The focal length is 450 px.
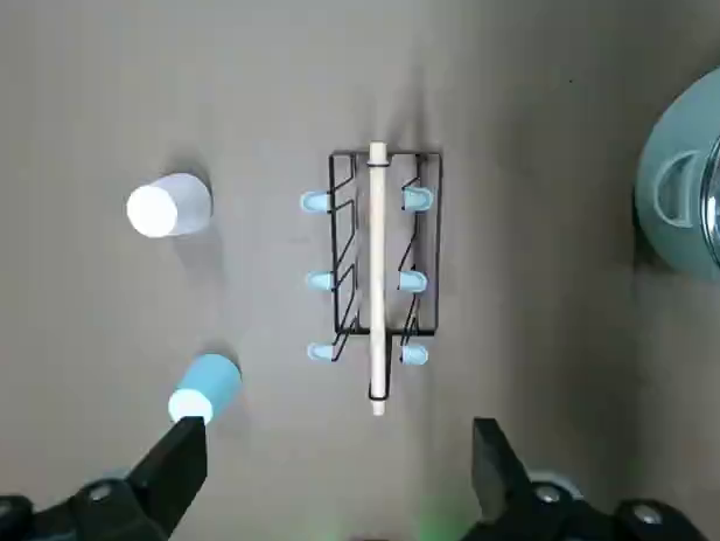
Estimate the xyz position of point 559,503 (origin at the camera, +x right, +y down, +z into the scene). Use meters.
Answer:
(0.041, 0.048, 0.091)

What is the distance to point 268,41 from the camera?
518mm

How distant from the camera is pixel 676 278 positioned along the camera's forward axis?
1.808 ft

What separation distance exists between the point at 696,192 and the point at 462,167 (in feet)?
0.766

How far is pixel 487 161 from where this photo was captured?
534 millimetres

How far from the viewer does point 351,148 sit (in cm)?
54.3

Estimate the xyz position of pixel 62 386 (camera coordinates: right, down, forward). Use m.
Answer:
(-0.432, 0.168, 0.654)

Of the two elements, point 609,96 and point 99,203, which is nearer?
point 609,96

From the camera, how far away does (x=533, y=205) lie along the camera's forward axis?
543 mm

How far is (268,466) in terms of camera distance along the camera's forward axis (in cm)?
66.4

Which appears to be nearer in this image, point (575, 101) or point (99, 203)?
point (575, 101)

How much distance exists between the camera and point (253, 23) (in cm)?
51.4

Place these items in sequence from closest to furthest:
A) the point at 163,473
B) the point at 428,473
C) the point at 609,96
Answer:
the point at 163,473, the point at 609,96, the point at 428,473

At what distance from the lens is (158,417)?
25.88 inches

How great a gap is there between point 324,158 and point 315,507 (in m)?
0.510

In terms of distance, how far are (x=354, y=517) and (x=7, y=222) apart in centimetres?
63.3

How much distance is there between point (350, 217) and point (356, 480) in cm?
38.5

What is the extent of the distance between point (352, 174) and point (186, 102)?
21.6 centimetres

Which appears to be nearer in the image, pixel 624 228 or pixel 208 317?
pixel 624 228

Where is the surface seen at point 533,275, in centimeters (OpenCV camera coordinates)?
(21.8, 0.6, 56.4)

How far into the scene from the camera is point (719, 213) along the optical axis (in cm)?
38.2

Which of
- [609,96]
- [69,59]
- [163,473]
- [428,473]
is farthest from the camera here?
[428,473]

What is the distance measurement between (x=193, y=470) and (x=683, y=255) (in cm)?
51.6
